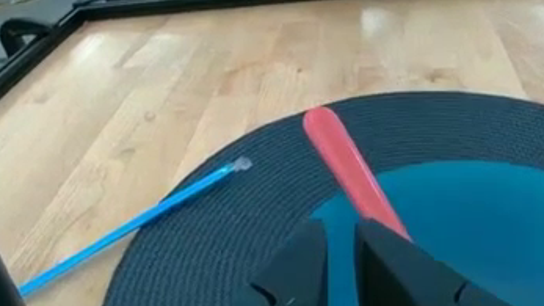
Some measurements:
the thin blue stick at (x=240, y=163) along-axis offset from the fingertips:
26.3 centimeters.
lateral move to align with the thin blue stick at (x=240, y=163):
4.7 centimeters to the left.
